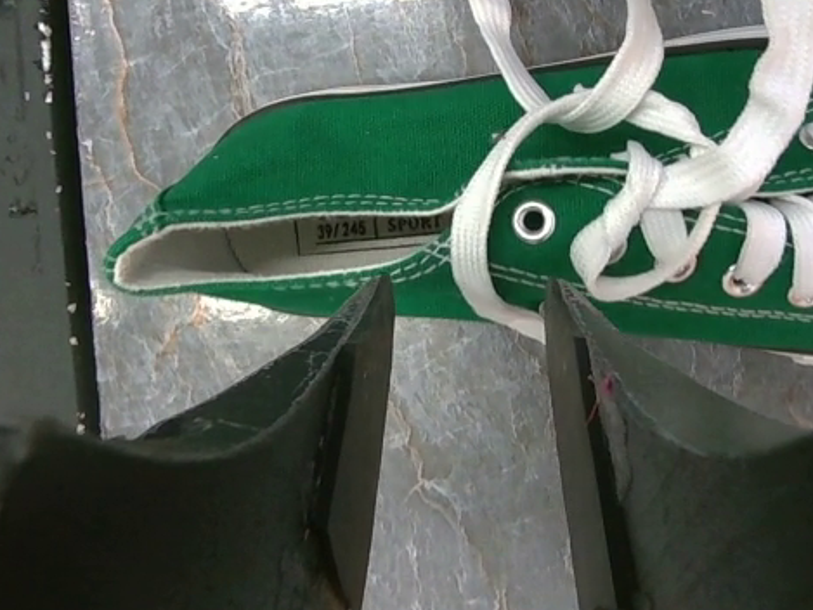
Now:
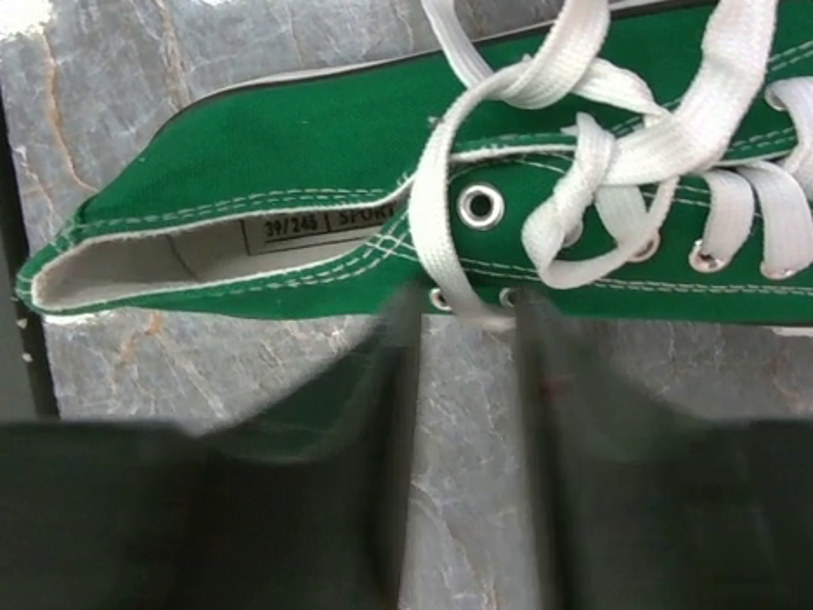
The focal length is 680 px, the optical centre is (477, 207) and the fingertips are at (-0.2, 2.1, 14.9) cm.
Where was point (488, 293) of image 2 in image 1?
[530, 304]
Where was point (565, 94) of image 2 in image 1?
[620, 121]
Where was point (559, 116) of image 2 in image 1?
[610, 142]
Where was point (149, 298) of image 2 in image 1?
[219, 286]
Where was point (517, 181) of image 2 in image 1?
[569, 199]
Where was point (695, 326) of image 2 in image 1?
[717, 351]
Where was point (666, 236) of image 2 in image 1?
[702, 260]
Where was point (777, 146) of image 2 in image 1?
[809, 182]
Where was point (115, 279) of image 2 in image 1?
[183, 267]
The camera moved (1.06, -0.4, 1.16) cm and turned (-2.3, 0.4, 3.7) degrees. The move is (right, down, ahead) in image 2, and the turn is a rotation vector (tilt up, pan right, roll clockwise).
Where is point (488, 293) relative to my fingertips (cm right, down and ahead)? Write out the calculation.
In image 1: (530, 304)
Lens distortion: small
Corrected for the turn = (530, 304) rotated by (2.3, -0.4, -3.7) degrees = (530, 273)
Disparity in x = 530 - 488 = 42 px
Pixels from centre = 530 - 477 = 53 px
Depth = (focal length * move right - pixels from centre * move ahead) / disparity = (680 * 1.06 - 53 * 1.16) / 42 = (720.8 - 61.48) / 42 = 659.32 / 42 = 15.7 cm
Right of the camera = (x - centre x) * depth / focal length = (488 - 477) * 15.7 / 680 = 0.3 cm
Down from the camera = (y - centre y) * depth / focal length = (293 - 207) * 15.7 / 680 = 2.0 cm
From the fingertips = (right, down, depth) - fingertips = (0.3, 2.0, 15.7) - (-0.2, 2.1, 14.9) = (0.5, -0.1, 0.8) cm
Between the fingers? maybe
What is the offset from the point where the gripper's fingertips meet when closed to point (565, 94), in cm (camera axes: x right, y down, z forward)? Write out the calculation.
In image 1: (620, 121)
Lens distortion: small
Corrected for the turn = (620, 121) rotated by (2.3, -0.4, -3.7) degrees = (609, 84)
Disparity in x = 609 - 565 = 44 px
Pixels from centre = 609 - 477 = 132 px
Depth = (focal length * move right - pixels from centre * move ahead) / disparity = (680 * 1.06 - 132 * 1.16) / 44 = (720.8 - 153.12) / 44 = 567.68 / 44 = 12.9 cm
Right of the camera = (x - centre x) * depth / focal length = (565 - 477) * 12.9 / 680 = 1.7 cm
Down from the camera = (y - centre y) * depth / focal length = (94 - 207) * 12.9 / 680 = -2.1 cm
From the fingertips = (right, down, depth) - fingertips = (1.7, -2.1, 12.9) - (-0.2, 2.1, 14.9) = (1.9, -4.2, -2.0) cm
Between the fingers? no
